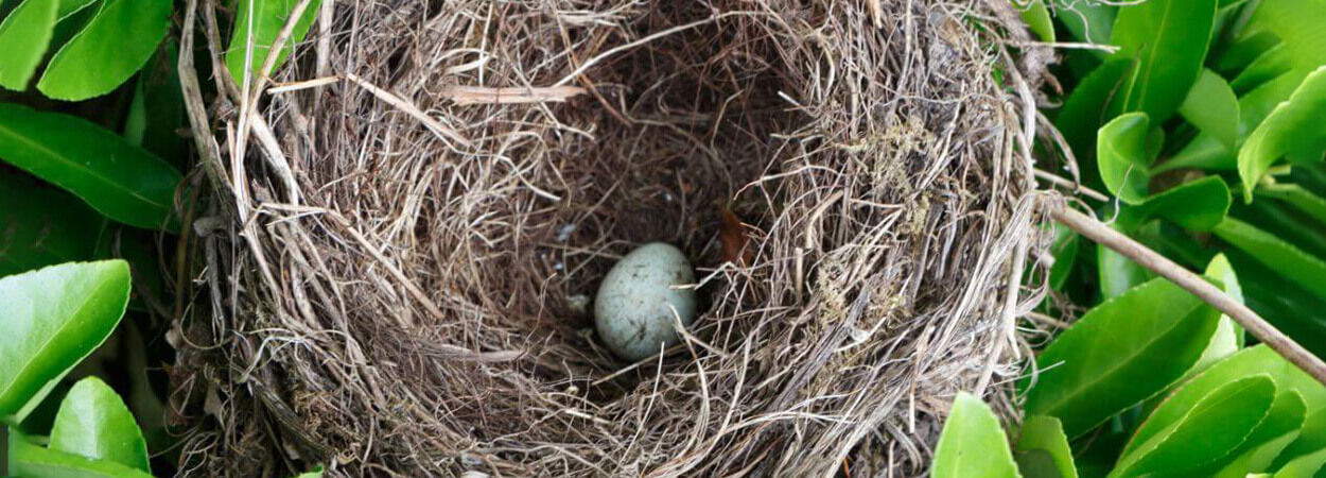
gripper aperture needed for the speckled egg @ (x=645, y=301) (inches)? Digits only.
0.9

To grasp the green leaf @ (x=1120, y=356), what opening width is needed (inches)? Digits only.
0.9

